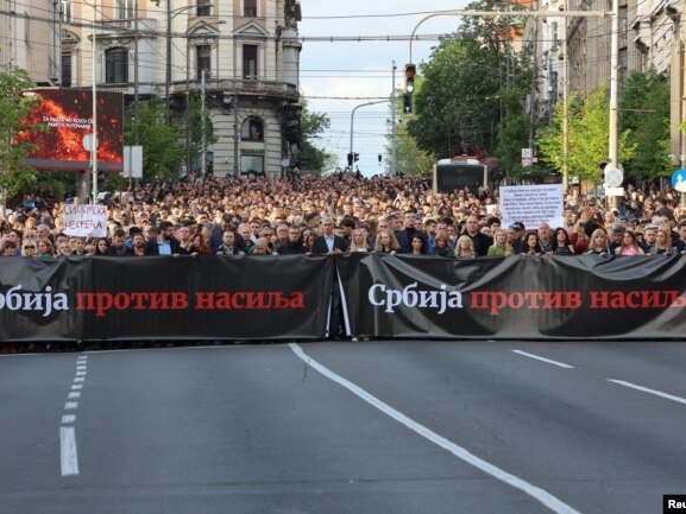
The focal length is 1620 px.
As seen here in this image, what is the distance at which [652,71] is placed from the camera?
210ft

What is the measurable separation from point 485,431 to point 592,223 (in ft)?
49.8

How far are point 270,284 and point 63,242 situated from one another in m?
3.61

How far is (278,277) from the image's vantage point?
23929mm

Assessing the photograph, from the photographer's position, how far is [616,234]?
82.9 ft

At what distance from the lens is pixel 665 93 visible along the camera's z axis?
57.6m

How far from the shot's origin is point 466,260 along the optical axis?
2385 centimetres

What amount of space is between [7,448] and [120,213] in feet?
94.6

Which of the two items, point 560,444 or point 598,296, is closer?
point 560,444

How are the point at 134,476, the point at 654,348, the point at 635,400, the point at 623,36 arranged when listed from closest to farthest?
the point at 134,476, the point at 635,400, the point at 654,348, the point at 623,36

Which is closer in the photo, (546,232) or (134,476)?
(134,476)

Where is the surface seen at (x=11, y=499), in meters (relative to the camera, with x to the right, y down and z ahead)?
(-2.05, 1.50, 9.94)

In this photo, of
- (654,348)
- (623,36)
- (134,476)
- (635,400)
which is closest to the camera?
(134,476)

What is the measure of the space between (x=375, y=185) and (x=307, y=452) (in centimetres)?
6561

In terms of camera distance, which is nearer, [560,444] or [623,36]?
[560,444]

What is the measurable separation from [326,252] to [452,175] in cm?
4625

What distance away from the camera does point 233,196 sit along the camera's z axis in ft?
191

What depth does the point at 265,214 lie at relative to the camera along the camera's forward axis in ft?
131

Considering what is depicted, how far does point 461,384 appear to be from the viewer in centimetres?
1692

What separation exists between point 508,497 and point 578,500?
420mm

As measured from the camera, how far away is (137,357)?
21.6m

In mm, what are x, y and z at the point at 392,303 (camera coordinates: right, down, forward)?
(737, 685, 23868)

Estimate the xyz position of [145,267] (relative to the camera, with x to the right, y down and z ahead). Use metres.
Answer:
(-2.91, 0.16, 23.78)
